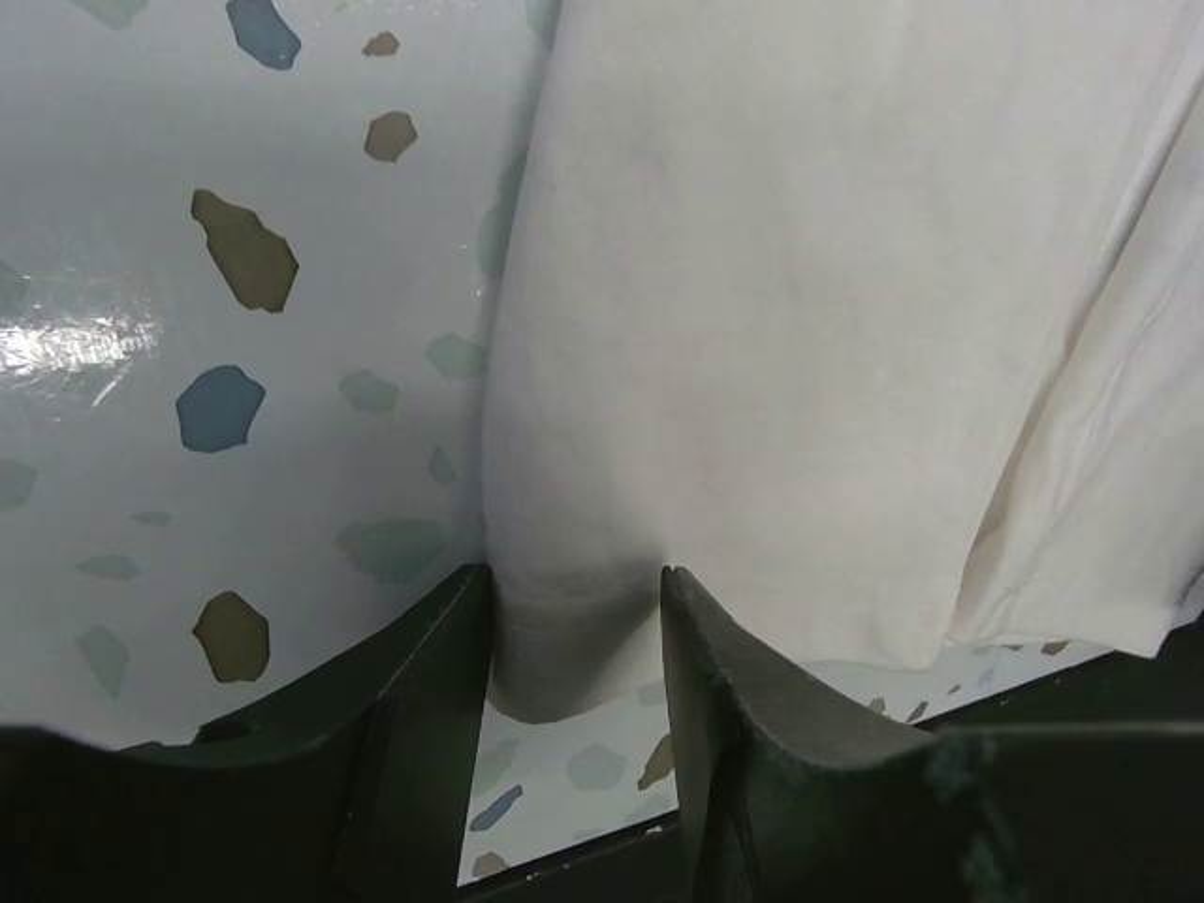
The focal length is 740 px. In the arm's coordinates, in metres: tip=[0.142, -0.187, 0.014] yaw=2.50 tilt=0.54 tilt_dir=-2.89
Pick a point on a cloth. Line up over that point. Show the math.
Cloth: at (821, 234)
Spot straight below the gripper: (569, 571)
Error right in the image: about 0.056 m
Error up in the image: about 0.063 m
Image right, in the arm's axes = (cos(yaw), sin(yaw)) = (cos(2.50), sin(2.50)) = (-0.801, 0.598)
Image up, in the arm's axes = (-sin(yaw), cos(yaw)) = (-0.598, -0.801)
Move = error right * image right + error up * image up = 0.056 * (-0.801, 0.598) + 0.063 * (-0.598, -0.801) = (-0.083, -0.017) m
Target = tip + move = (0.142, -0.187) + (-0.083, -0.017) = (0.059, -0.204) m
Distance to move = sqrt((-0.083)^2 + (-0.017)^2) = 0.085 m
Lined up before moving (within 0.02 m)? 0.085 >= 0.02, so no
